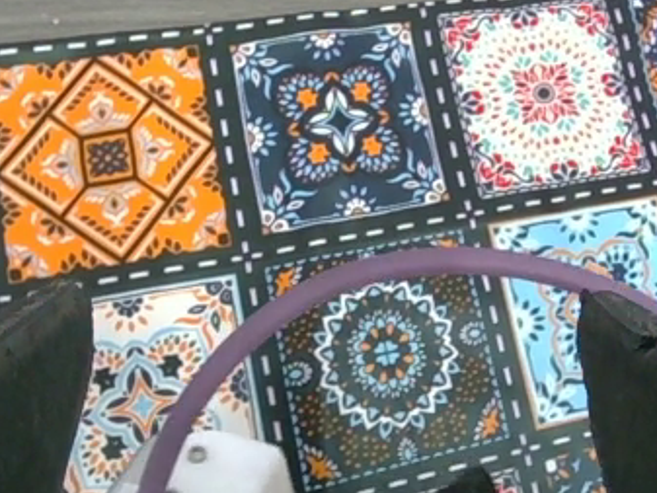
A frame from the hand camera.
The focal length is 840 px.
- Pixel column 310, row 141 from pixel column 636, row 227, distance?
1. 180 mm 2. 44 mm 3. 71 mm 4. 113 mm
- 1. 180 mm
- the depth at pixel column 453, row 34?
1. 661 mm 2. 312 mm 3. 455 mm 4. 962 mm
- 3. 455 mm
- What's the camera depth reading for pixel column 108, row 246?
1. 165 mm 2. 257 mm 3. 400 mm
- 3. 400 mm
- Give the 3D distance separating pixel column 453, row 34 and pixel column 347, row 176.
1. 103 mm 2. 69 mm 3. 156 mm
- 1. 103 mm
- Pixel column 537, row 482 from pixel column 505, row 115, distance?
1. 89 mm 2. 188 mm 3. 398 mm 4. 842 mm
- 2. 188 mm
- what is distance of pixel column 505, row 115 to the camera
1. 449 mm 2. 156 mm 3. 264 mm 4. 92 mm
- 1. 449 mm
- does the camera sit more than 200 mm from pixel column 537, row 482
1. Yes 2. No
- 1. Yes
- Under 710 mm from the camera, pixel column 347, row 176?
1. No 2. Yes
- 2. Yes
